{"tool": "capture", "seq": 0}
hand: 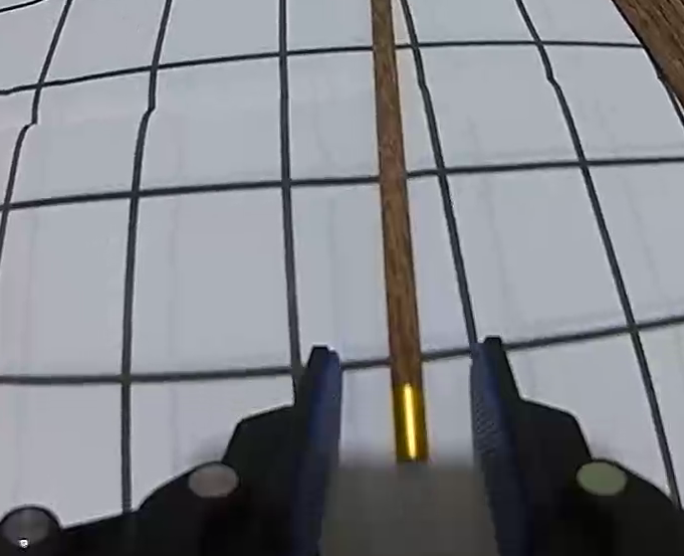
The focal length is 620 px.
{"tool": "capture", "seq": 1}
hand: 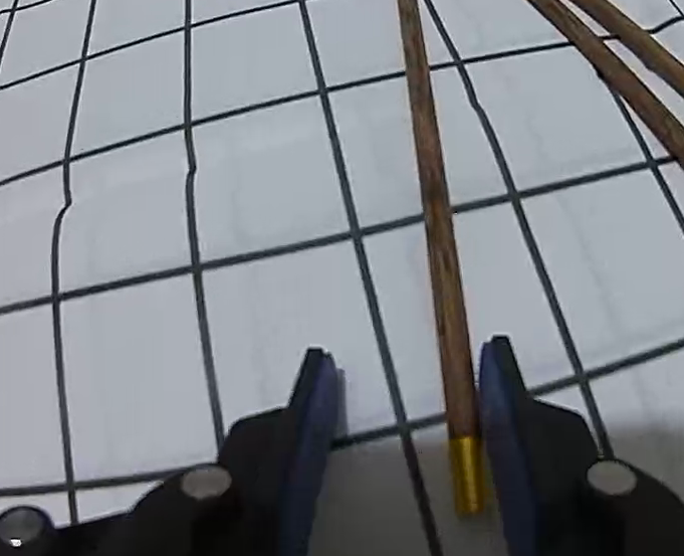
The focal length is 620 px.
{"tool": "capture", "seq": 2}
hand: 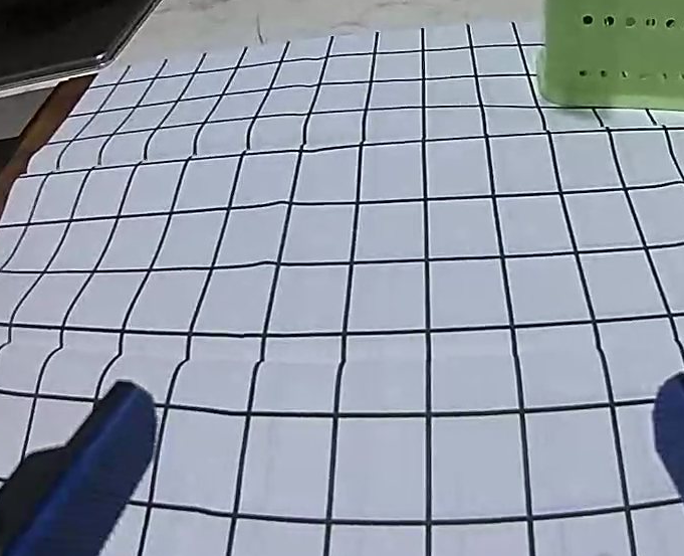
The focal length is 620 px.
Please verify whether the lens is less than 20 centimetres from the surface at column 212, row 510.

No

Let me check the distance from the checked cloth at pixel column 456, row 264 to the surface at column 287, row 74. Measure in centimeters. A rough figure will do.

25 centimetres

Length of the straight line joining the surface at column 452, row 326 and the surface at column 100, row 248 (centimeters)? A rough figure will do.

22 centimetres

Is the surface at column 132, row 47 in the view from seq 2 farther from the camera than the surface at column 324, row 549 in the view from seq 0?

Yes

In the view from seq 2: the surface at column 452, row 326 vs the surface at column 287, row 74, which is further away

The surface at column 287, row 74

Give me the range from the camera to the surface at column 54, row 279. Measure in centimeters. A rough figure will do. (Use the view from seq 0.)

15 centimetres

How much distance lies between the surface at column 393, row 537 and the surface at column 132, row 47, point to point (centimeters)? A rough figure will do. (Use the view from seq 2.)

55 centimetres

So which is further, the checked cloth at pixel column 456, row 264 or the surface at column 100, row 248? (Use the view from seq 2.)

The surface at column 100, row 248

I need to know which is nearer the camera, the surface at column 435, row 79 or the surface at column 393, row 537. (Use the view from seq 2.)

The surface at column 393, row 537

